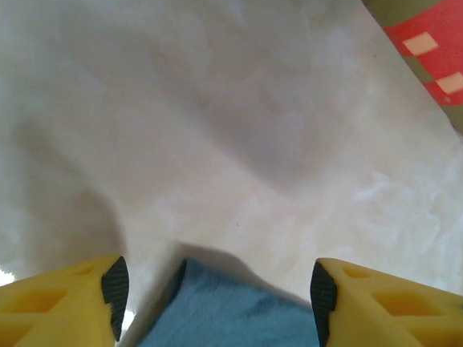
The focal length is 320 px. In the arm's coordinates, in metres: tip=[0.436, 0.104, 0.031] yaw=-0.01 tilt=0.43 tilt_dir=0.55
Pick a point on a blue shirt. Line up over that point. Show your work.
Blue shirt: at (222, 319)
Spot straight below the gripper: (203, 248)
Offset right in the picture ≈ 0.006 m
Offset up in the picture ≈ -0.028 m
Picture right, in the arm's axes = (cos(yaw), sin(yaw)) = (cos(-0.01), sin(-0.01)) = (1.000, -0.010)
Picture up, in the arm's axes = (-sin(yaw), cos(yaw)) = (0.010, 1.000)
Move = offset right × picture right + offset up × picture up = 0.006 × (1.000, -0.010) + (-0.028) × (0.010, 1.000) = (0.006, -0.028) m
Target = tip + move = (0.436, 0.104) + (0.006, -0.028) = (0.442, 0.076) m
Distance to move = √(0.006² + (-0.028)²) = 0.029 m
Lined up to begin with (within 0.02 m)? 0.029 ≥ 0.02, so no
